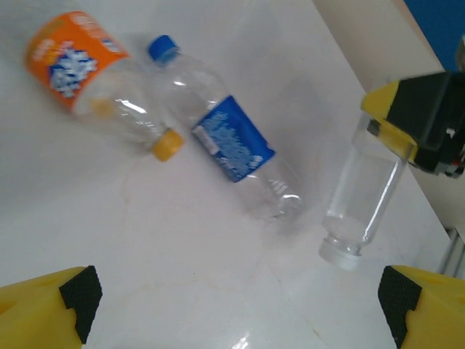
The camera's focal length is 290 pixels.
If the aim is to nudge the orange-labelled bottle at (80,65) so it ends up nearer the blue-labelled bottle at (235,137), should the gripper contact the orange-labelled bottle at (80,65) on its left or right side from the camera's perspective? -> left
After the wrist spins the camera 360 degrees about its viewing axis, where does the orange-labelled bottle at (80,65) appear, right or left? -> left
